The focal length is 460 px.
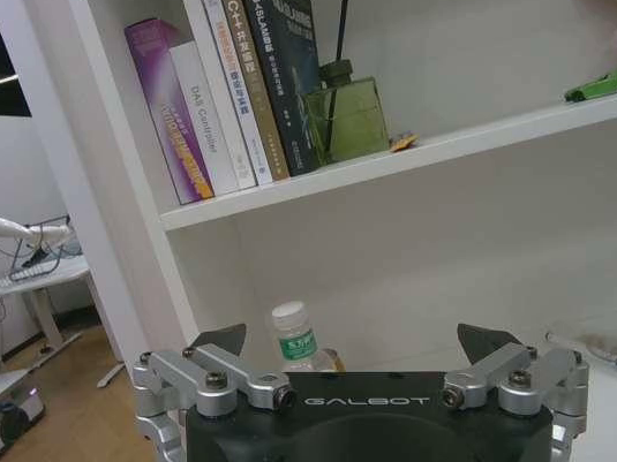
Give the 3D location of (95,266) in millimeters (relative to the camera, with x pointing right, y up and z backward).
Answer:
(-350, -59, -760)

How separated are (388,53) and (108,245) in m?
0.53

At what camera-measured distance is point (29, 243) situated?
2.67m

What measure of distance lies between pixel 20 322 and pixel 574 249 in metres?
4.25

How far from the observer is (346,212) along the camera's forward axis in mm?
697

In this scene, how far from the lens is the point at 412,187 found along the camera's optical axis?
26.72 inches

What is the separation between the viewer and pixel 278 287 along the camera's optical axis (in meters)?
0.73

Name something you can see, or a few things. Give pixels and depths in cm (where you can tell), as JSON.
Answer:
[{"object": "small white-capped bottle", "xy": [295, 336], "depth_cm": 51.3}, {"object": "green glass bottle", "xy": [344, 120]}]

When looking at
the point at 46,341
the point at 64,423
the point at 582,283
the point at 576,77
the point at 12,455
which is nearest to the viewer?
the point at 576,77

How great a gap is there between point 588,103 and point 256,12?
350mm

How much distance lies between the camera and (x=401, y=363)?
2.376 feet

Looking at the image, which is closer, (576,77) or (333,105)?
(333,105)

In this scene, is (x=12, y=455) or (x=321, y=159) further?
(x=12, y=455)

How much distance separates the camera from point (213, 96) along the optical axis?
499 millimetres

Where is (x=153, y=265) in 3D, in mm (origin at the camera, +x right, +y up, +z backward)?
(-252, -57, -754)

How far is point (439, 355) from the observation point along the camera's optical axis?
717 mm

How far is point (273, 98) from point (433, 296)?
406mm

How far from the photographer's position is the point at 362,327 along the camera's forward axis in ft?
2.41
